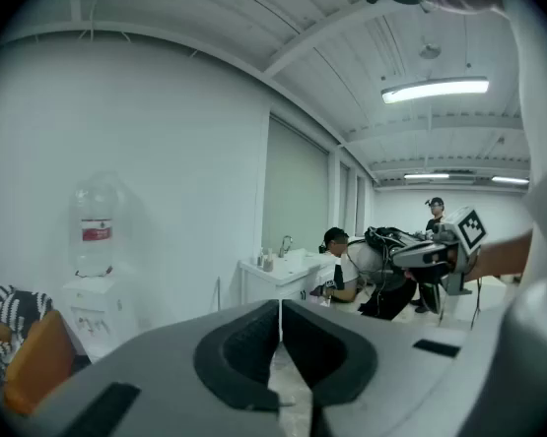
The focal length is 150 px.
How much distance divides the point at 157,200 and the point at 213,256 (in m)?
0.632

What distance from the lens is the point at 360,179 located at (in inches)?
152.31

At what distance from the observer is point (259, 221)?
152.2cm

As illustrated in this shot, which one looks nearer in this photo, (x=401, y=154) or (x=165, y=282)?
(x=165, y=282)

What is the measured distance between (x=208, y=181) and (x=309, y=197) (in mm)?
1647

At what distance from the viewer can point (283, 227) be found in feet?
6.430

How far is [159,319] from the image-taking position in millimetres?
887

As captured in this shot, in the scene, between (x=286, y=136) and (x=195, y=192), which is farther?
(x=286, y=136)

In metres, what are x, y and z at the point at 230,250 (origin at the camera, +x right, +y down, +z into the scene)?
(-0.398, 0.292, 1.316)

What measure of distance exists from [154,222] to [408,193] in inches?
235.57

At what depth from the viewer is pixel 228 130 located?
49.66 inches

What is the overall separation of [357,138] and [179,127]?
2.786 m

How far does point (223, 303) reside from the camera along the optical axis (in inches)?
49.61

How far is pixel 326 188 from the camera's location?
2738mm

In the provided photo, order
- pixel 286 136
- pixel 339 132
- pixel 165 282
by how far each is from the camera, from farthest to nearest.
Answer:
1. pixel 339 132
2. pixel 286 136
3. pixel 165 282

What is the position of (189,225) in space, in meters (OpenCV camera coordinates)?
(-0.660, 0.055, 1.088)

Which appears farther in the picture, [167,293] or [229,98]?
[229,98]

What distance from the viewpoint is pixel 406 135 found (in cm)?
206.2

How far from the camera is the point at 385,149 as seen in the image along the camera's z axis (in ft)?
9.014

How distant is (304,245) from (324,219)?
2.491 feet

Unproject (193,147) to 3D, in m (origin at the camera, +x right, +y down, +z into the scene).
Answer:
(-0.652, -0.585, 1.077)

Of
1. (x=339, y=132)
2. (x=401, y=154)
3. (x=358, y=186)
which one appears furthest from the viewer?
(x=358, y=186)

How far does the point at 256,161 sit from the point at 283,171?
0.561 meters
